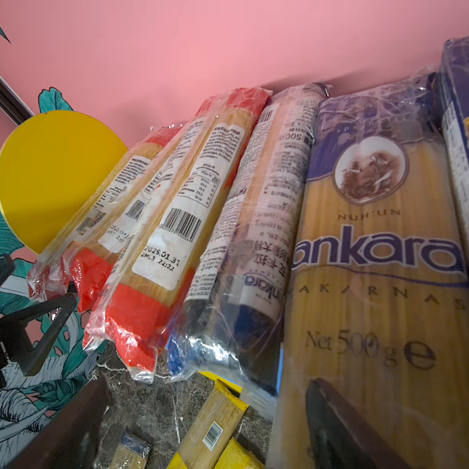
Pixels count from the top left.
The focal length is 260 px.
If this photo were rotated 360 degrees, which side would the half-yellow pasta package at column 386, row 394 be on, right or left? -> Right
If the camera had to face the half-yellow pasta package squarely, which way would it rotate, right or left? -> Right
